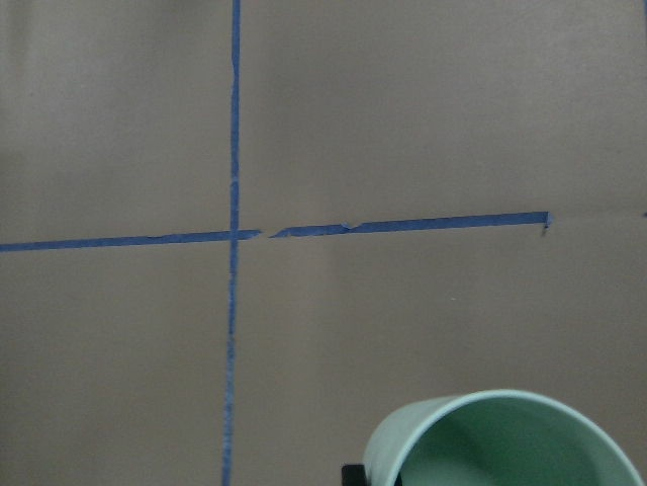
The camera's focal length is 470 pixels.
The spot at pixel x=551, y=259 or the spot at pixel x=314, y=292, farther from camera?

the spot at pixel x=314, y=292

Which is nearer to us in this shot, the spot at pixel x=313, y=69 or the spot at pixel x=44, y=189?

the spot at pixel x=313, y=69

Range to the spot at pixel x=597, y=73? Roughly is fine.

~41cm

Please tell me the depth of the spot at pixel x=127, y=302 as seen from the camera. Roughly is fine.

~53cm

